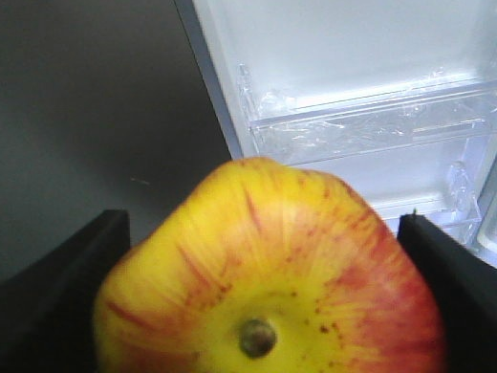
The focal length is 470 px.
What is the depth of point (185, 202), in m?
0.094
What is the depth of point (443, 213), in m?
0.777
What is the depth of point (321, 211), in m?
0.088
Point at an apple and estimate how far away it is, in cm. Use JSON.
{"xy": [272, 273], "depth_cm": 8.3}
